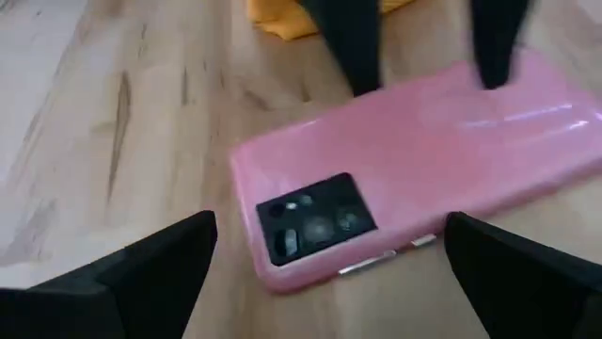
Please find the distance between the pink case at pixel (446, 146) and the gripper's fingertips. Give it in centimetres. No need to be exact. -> 6 centimetres
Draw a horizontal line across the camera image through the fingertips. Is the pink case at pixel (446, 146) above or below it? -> above
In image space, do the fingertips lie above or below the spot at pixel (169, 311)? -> above
